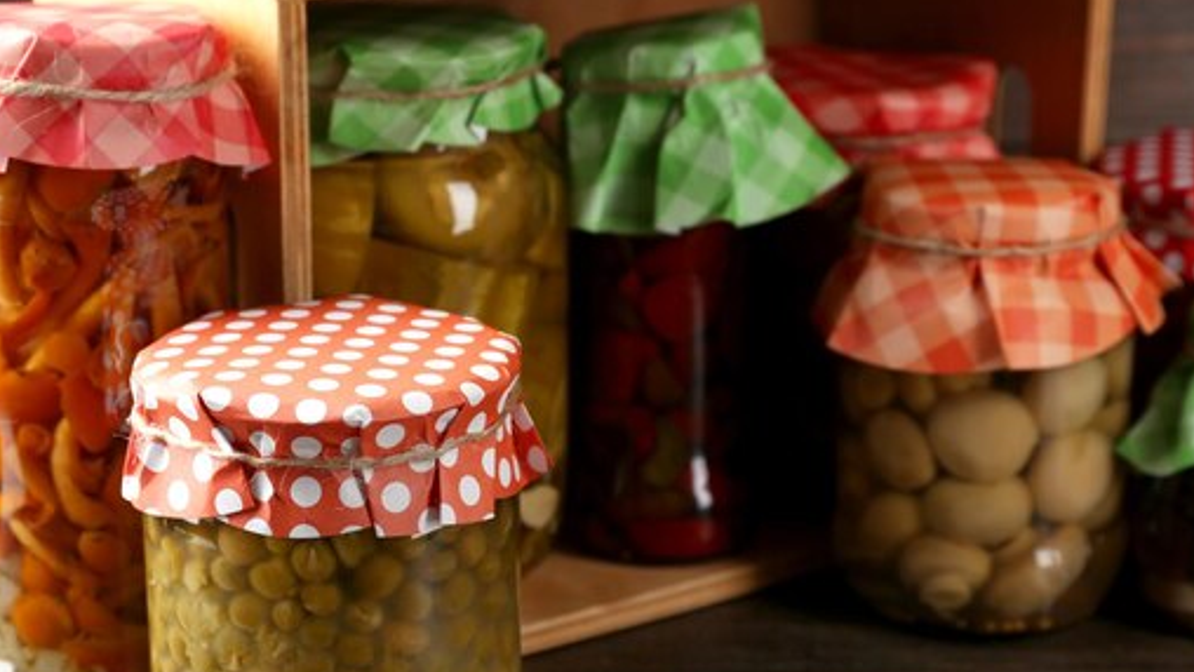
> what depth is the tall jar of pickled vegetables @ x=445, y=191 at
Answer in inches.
About 39.1 in
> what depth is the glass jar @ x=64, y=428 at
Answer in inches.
About 37.1 in
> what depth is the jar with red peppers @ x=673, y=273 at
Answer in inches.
About 41.9 in
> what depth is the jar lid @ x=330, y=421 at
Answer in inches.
About 34.2 in
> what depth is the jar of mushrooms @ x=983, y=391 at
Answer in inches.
About 40.4 in
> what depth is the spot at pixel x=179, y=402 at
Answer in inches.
About 34.7 in
